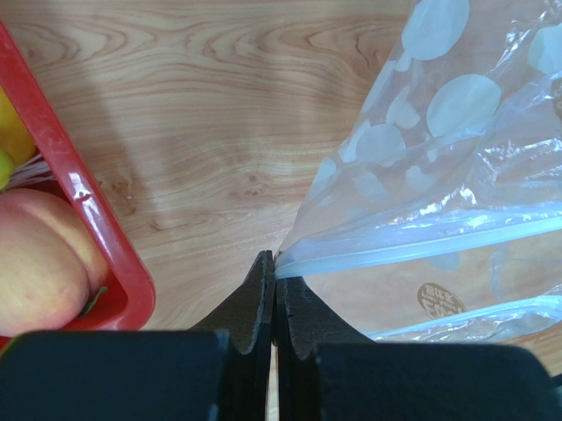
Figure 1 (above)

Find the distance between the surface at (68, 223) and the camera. 20.0 cm
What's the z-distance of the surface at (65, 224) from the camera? 19.8 cm
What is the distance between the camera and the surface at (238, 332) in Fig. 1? 7.4 cm
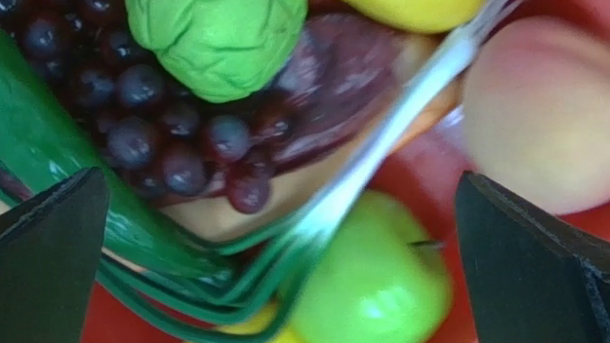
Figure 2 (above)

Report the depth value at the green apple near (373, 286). 28.1 cm
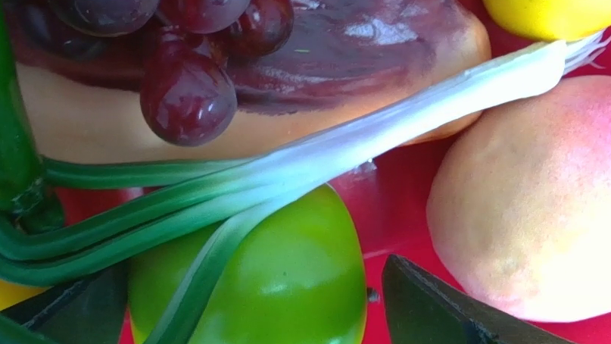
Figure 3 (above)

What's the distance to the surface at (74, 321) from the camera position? 9.9 cm
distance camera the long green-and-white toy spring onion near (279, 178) 12.5 cm
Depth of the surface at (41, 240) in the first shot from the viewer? 18.7 cm
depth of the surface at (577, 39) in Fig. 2 23.9 cm
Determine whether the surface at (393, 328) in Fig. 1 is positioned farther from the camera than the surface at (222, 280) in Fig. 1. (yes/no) Yes
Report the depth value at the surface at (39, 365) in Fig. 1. 3.1 cm
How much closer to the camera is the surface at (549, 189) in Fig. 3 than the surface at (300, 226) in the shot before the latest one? 12.9 cm
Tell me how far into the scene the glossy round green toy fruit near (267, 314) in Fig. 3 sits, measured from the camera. 12.6 cm
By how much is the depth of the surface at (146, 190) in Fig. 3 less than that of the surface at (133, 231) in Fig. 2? 12.2 cm
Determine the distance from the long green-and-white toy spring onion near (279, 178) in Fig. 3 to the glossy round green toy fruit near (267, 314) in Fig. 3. 3.6 cm
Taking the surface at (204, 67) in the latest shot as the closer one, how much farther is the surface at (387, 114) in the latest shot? 3.5 cm
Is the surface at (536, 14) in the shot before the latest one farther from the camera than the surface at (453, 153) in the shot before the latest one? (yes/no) No
